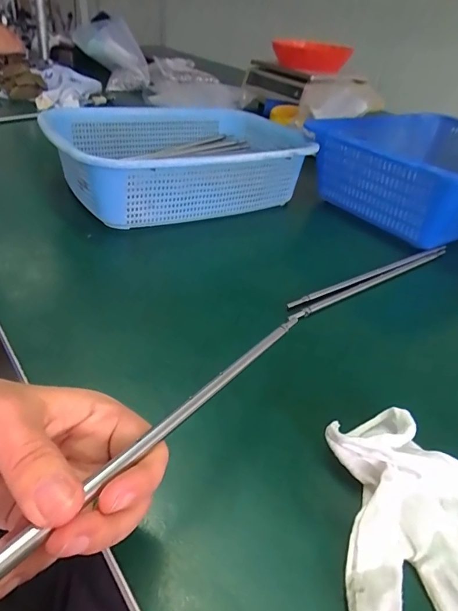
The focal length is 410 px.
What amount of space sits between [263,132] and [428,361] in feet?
1.294

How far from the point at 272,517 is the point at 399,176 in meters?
0.404

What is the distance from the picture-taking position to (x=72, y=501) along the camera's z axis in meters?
0.145

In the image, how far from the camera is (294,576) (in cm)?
21.8

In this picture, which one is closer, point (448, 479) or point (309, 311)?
point (448, 479)

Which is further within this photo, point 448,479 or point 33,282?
point 33,282

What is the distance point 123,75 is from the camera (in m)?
0.984

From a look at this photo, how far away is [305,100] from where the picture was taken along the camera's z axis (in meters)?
0.850

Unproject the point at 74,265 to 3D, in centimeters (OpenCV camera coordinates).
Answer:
(-38.2, -9.8, 101.9)

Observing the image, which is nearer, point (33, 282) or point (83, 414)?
point (83, 414)

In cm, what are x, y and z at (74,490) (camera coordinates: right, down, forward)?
(-5.5, 6.6, 14.7)

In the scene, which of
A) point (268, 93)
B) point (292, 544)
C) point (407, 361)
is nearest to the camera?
point (292, 544)

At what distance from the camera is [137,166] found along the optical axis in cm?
42.2

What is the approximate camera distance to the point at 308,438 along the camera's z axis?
0.907 ft

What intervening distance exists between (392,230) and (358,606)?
0.451m

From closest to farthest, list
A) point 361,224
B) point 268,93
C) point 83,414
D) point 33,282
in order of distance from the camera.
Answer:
point 83,414 < point 361,224 < point 268,93 < point 33,282

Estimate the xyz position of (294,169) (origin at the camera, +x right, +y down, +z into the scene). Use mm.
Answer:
(86, -180, 546)

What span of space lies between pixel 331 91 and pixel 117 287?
2.088 ft

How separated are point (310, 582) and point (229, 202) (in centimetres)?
41.8

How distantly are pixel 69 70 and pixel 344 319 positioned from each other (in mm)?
848

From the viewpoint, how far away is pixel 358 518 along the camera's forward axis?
0.224m

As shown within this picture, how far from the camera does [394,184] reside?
49.9 cm

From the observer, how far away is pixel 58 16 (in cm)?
127.6
